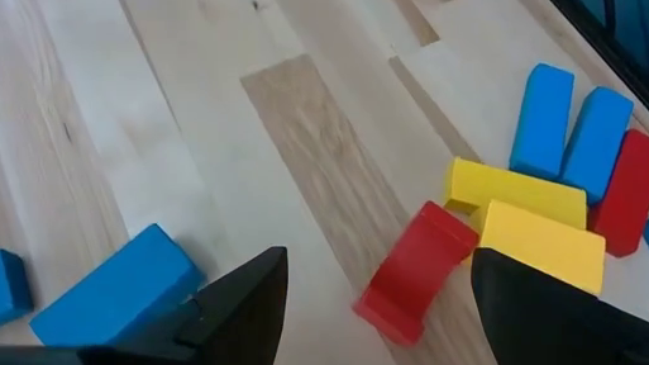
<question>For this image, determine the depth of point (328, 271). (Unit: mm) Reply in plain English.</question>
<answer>The distance from the camera to point (328, 271) is 207 mm.</answer>
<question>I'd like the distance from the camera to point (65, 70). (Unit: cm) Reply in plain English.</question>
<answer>In this image, the depth of point (65, 70) is roughly 24.3 cm.</answer>
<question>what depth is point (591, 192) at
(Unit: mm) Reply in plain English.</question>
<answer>Relative to the camera, point (591, 192) sits at a depth of 217 mm.</answer>
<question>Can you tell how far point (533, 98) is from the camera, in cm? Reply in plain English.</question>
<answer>The depth of point (533, 98) is 24.2 cm.</answer>
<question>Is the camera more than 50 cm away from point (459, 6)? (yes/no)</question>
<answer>no</answer>
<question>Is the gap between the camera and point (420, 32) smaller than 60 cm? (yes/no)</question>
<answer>yes</answer>
